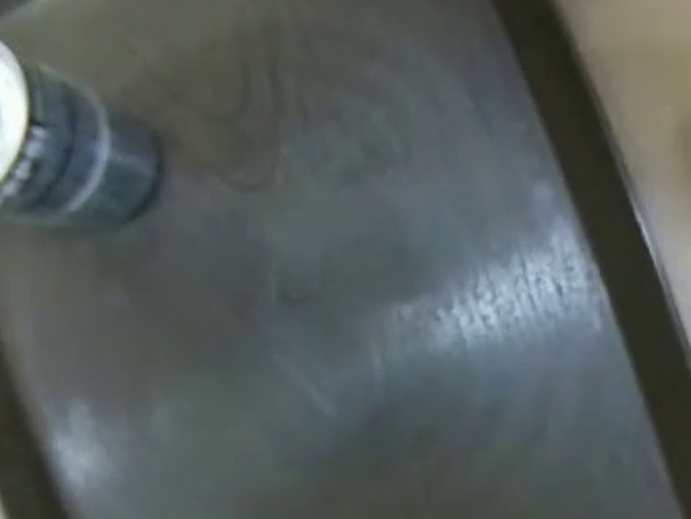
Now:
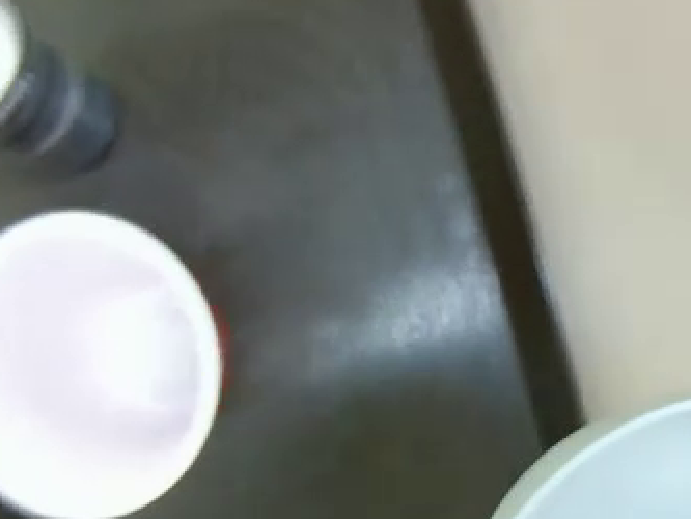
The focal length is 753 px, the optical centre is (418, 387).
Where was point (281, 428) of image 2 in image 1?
[385, 489]
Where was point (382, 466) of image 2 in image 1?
[503, 518]
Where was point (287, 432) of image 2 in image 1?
[393, 492]
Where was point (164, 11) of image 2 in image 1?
[198, 29]
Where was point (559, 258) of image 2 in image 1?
[676, 265]
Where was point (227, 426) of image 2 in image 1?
[324, 492]
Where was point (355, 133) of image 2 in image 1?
[435, 147]
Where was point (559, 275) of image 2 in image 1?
[678, 284]
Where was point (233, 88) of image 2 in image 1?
[288, 108]
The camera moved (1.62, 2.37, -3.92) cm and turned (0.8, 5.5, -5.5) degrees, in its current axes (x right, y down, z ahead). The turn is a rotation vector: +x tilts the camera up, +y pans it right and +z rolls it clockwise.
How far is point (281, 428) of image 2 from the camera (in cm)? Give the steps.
Match in image 1: (385, 489)
Lens distortion: small
Without the rotation = (385, 489) rotated by (-0.8, -5.5, 5.5) degrees = (302, 494)
Parallax in y = 494 − 428 = 66 px
Pixels from centre = 494 − 387 = 107 px
Depth = (focal length × move down − pixels from centre × move ahead) ÷ parallax = (753 × 2.37 − 107 × (-3.92)) ÷ 66 = (1784.61 − (-419.44)) ÷ 66 = 2204.05 ÷ 66 = 33.4 cm
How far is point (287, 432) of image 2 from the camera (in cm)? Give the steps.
Match in image 1: (393, 492)
Lens distortion: small
Without the rotation = (393, 492) rotated by (-0.8, -5.5, 5.5) degrees = (310, 497)
Parallax in y = 497 − 432 = 65 px
Pixels from centre = 497 − 387 = 110 px
Depth = (focal length × move down − pixels from centre × move ahead) ÷ parallax = (753 × 2.37 − 110 × (-3.92)) ÷ 65 = (1784.61 − (-431.2)) ÷ 65 = 2215.81 ÷ 65 = 34.1 cm
